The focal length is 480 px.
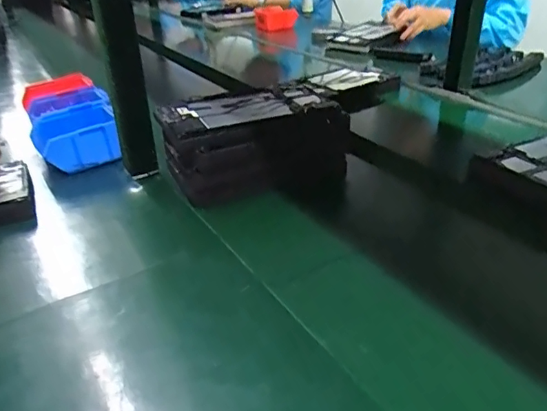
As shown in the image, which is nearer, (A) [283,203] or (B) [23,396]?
(B) [23,396]

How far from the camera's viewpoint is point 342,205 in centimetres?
75.1

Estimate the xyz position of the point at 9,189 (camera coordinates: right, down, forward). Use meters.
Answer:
(-0.369, -0.023, 0.672)

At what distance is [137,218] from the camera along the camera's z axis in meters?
0.617

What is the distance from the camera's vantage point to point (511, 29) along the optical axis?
1.306 metres

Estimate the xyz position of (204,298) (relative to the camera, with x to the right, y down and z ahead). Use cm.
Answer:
(-6.9, 9.3, 48.5)

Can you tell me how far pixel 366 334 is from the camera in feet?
1.474

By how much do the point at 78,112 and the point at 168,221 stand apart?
1.127ft

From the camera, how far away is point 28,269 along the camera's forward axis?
1.775ft

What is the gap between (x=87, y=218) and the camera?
2.081 feet

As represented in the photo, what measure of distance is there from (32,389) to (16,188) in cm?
36.5

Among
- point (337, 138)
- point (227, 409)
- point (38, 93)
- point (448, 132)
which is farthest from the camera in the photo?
point (448, 132)

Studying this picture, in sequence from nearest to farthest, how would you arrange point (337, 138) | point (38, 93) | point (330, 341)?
point (330, 341), point (337, 138), point (38, 93)

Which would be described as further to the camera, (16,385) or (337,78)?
(337,78)

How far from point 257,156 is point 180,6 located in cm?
218.5

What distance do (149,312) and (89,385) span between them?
92 mm

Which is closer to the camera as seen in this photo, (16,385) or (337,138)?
(16,385)

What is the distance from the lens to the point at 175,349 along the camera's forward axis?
1.382 feet

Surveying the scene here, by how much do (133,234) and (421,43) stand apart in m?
1.117

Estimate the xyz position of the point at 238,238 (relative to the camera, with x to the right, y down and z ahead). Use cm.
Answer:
(-5.1, 4.9, 71.1)

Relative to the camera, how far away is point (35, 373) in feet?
1.345

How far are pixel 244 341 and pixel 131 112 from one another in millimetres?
428

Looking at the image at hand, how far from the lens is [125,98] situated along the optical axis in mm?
688
